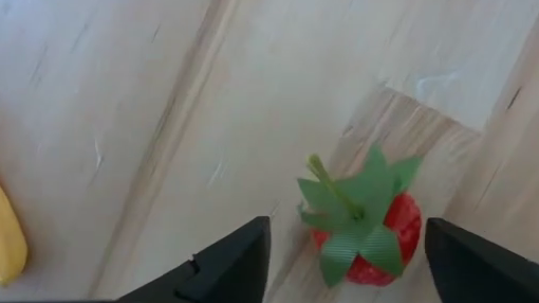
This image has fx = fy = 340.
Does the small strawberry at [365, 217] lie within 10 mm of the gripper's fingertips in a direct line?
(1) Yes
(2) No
2
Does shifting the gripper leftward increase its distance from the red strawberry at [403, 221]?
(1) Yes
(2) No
1
